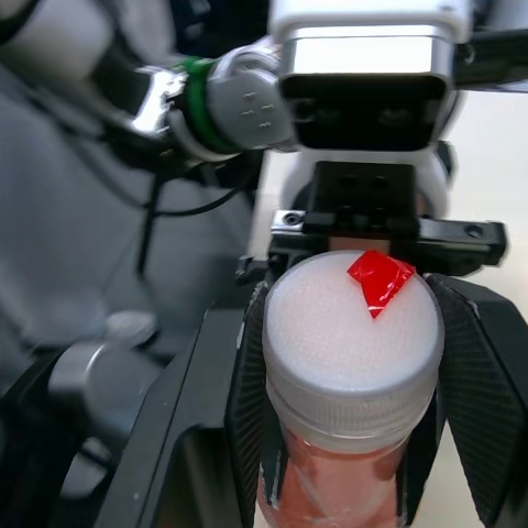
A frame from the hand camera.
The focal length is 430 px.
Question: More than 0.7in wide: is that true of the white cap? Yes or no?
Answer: yes

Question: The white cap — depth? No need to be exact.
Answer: 3in

